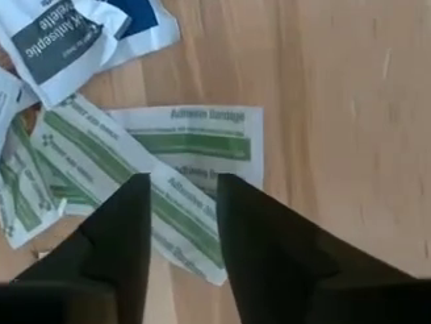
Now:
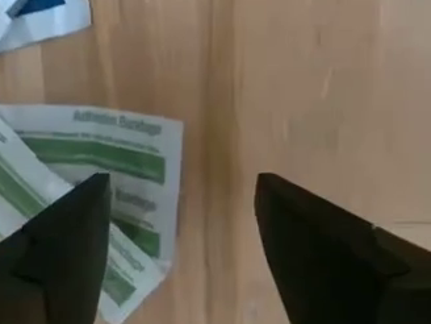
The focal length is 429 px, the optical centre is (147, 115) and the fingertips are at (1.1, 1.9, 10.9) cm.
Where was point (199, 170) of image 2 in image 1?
[280, 146]
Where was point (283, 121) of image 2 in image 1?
[350, 101]
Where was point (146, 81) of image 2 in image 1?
[228, 78]
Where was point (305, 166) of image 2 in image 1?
[375, 138]
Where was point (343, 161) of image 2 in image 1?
[411, 131]
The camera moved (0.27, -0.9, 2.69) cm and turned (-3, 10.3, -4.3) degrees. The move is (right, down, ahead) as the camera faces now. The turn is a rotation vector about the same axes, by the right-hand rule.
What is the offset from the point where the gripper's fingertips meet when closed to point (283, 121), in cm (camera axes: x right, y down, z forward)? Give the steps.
Same point in image 1: (350, 101)
Lens distortion: small
Corrected for the turn = (350, 101) rotated by (3, -10.3, 4.3) degrees = (264, 92)
Shift in y = 92 - 121 = -29 px
Pixels from centre = 92 - 115 = -23 px
Depth = (focal length · move down - pixels from centre · move ahead) / shift = (429 · (-0.9) - (-23) · 2.69) / (-29) = (-386.1 - (-61.87)) / (-29) = -324.23 / (-29) = 11.2 cm
Right of the camera = (x - centre x) · depth / focal length = (283 - 147) · 11.2 / 429 = 3.6 cm
Down from the camera = (y - centre y) · depth / focal length = (121 - 115) · 11.2 / 429 = 0.2 cm
Offset = (right, down, depth) - fingertips = (3.6, 0.2, 11.2) - (1.1, 1.9, 10.9) = (2.5, -1.7, 0.3) cm
Is that point where the fingertips would close? maybe
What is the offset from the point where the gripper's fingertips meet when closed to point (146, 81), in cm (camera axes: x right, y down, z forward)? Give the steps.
Same point in image 1: (228, 78)
Lens distortion: small
Corrected for the turn = (228, 78) rotated by (3, -10.3, 4.3) degrees = (154, 59)
Shift in y = 59 - 81 = -22 px
Pixels from centre = 59 - 115 = -56 px
Depth = (focal length · move down - pixels from centre · move ahead) / shift = (429 · (-0.9) - (-56) · 2.69) / (-22) = (-386.1 - (-150.64)) / (-22) = -235.46 / (-22) = 10.7 cm
Right of the camera = (x - centre x) · depth / focal length = (146 - 147) · 10.7 / 429 = 0.0 cm
Down from the camera = (y - centre y) · depth / focal length = (81 - 115) · 10.7 / 429 = -0.8 cm
Offset = (right, down, depth) - fingertips = (0.0, -0.8, 10.7) - (1.1, 1.9, 10.9) = (-1.1, -2.7, -0.2) cm
Is that point where the fingertips would close? no
